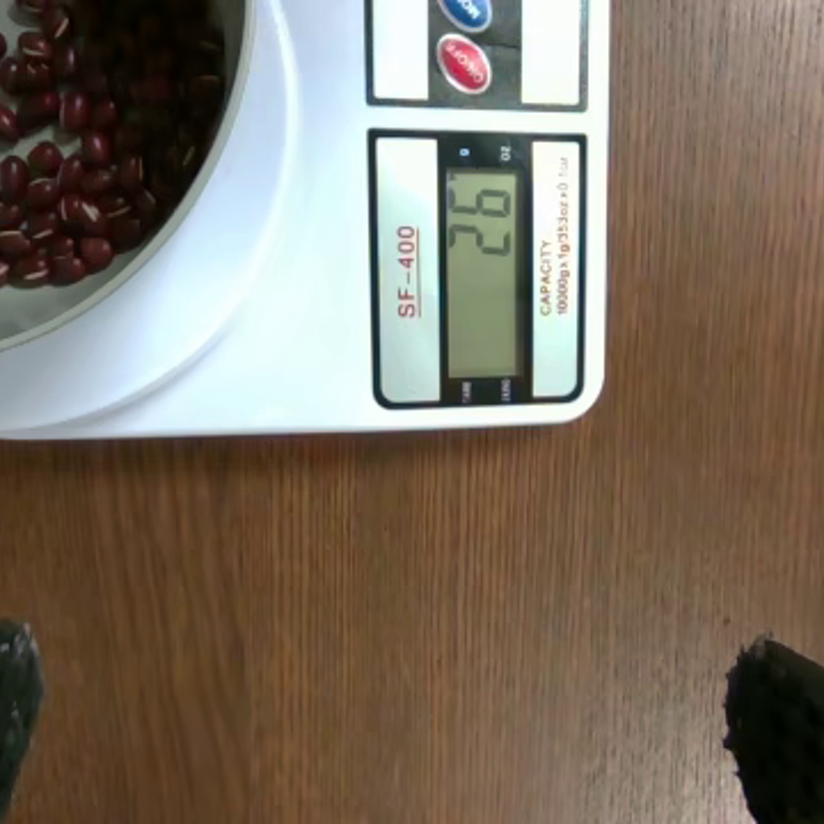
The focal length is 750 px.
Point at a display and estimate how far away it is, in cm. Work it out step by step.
Pixel: (484, 335)
Opposite edges: (484, 170), (484, 376)
Size in the image = 376 - 170 = 206 px
Real size ≈ 5.2 cm
Distance = focal length * real size / size in the image = 750 * 5.2 / 206 = 18.9 cm
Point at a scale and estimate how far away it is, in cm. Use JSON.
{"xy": [367, 294], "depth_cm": 18.5}
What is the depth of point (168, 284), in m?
0.163
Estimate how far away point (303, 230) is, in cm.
18.1
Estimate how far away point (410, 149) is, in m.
0.183
